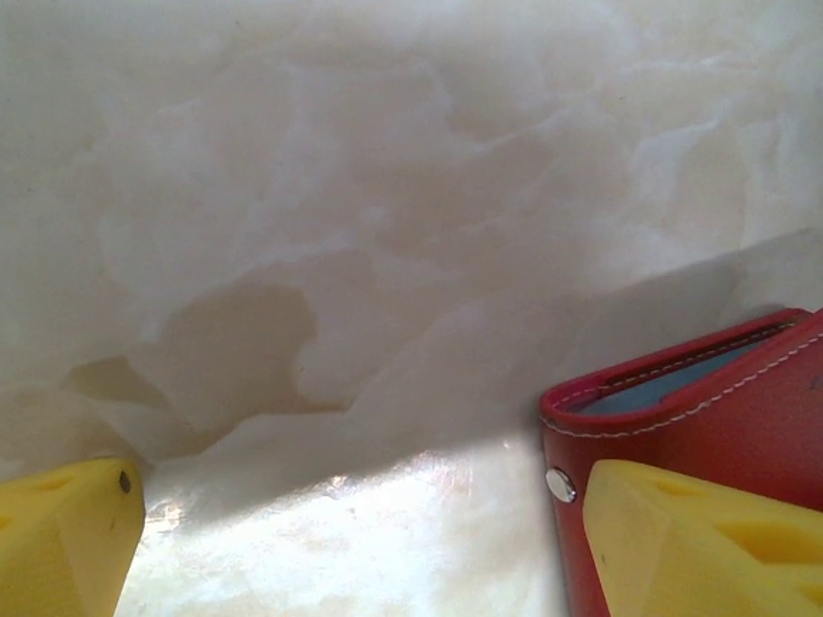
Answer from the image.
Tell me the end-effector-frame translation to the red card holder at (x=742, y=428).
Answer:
right: 7 centimeters, then up: 0 centimeters, then forward: 1 centimeter
